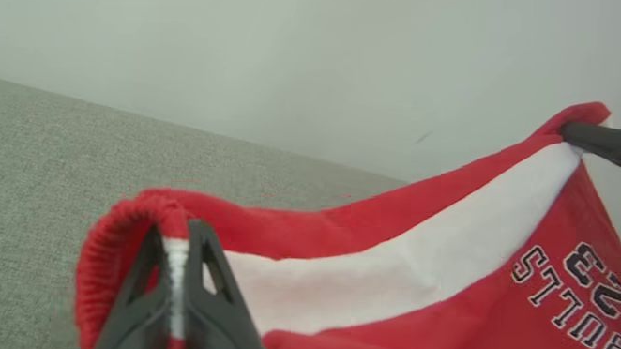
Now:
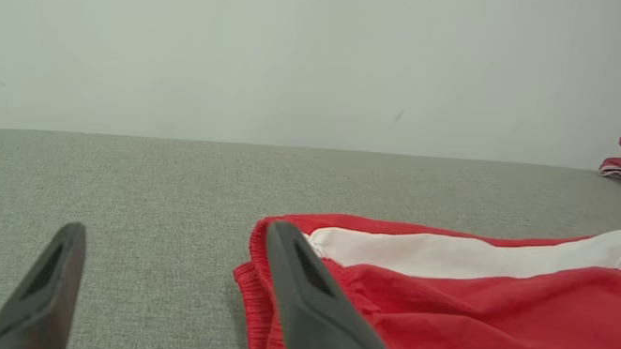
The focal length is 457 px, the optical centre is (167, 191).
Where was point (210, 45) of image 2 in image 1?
out of view
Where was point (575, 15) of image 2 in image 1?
out of view
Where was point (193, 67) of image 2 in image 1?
[200, 22]
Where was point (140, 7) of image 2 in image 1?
out of view
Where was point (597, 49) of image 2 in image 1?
out of view
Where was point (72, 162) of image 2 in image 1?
[7, 146]
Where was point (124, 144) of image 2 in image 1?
[93, 123]
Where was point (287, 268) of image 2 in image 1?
on the gripper
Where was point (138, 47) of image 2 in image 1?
out of view
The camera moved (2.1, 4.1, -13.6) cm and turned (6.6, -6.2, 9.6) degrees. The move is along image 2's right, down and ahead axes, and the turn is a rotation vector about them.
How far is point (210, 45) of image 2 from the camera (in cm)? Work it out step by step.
Match in image 1: out of view, so can't triangulate
Depth by eye: about 56.2 cm
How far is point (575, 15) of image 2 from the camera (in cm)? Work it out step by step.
Match in image 1: out of view, so can't triangulate
Depth by eye: about 52.8 cm
